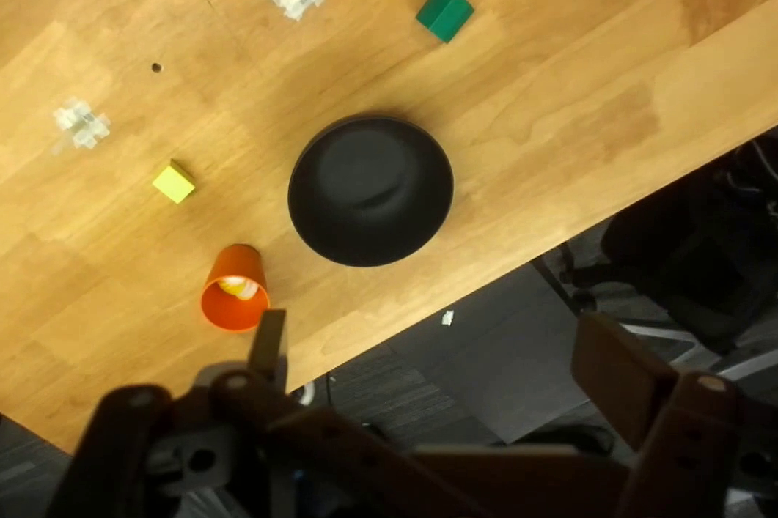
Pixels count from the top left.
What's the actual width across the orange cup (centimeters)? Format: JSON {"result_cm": 7.2}
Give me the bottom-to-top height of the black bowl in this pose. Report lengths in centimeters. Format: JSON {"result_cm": 5.3}
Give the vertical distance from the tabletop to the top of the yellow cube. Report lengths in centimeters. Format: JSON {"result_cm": 2.8}
